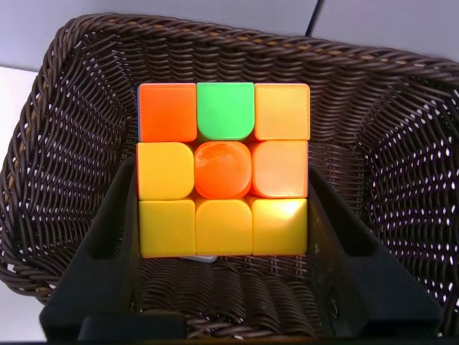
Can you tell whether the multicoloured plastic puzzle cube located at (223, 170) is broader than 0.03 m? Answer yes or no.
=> yes
